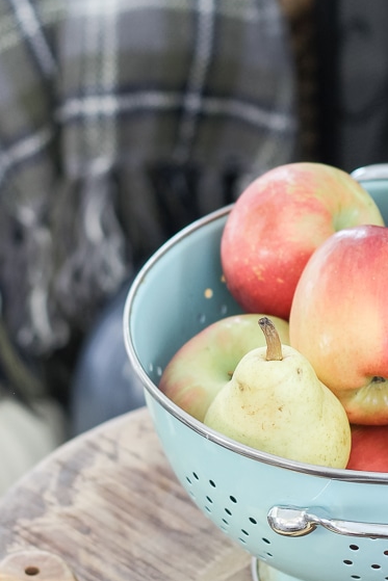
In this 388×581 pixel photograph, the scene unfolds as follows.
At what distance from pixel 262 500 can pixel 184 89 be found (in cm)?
90

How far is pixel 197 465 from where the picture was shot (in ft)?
1.91

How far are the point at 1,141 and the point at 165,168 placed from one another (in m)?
0.21

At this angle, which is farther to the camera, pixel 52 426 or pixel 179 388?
pixel 52 426

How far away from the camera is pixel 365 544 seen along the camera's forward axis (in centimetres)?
54

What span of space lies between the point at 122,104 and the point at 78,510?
0.69 m

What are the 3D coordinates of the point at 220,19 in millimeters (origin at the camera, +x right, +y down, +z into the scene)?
(31, -324, 1381)

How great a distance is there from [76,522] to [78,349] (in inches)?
29.2

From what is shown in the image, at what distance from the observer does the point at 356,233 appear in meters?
0.61

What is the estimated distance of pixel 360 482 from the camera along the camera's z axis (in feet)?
1.70

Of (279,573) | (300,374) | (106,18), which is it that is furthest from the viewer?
(106,18)

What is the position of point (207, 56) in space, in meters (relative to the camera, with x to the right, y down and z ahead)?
(0.02, -0.28, 1.38)

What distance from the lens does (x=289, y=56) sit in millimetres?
1421

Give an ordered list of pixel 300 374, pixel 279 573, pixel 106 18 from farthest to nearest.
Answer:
pixel 106 18 → pixel 279 573 → pixel 300 374

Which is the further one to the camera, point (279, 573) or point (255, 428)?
point (279, 573)

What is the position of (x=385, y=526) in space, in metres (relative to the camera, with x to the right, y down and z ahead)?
(0.09, 0.11, 0.52)

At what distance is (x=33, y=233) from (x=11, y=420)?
23cm

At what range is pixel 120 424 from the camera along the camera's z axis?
0.88 metres

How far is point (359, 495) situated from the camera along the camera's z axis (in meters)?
0.53

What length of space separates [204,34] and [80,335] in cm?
41

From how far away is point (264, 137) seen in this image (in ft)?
4.65

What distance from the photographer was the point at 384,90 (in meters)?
1.48

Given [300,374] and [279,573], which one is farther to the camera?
[279,573]
